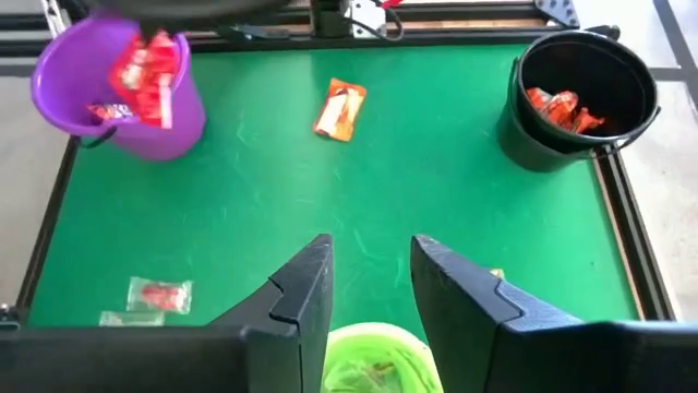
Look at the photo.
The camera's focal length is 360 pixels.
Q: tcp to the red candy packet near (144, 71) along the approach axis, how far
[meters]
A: 0.287 meters
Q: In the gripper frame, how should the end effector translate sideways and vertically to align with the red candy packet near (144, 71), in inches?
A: 8.6 inches left; 1.8 inches up
